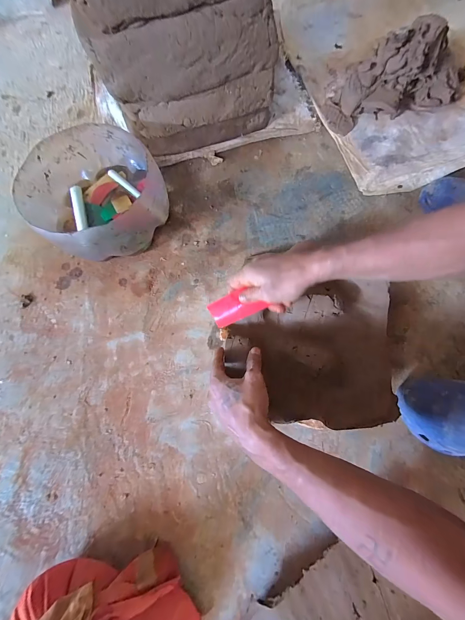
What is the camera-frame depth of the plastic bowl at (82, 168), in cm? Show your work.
Edge pixels: (12, 193), (168, 193)
Actual size parallel to the image plane ≈ 30.8 cm
Size in pixels = 168 − 12 = 156 px
Focal length ≈ 260 px
Distance = focal length × actual size ÷ size in pixels = 260 × 30.8 ÷ 156 = 51.3 cm
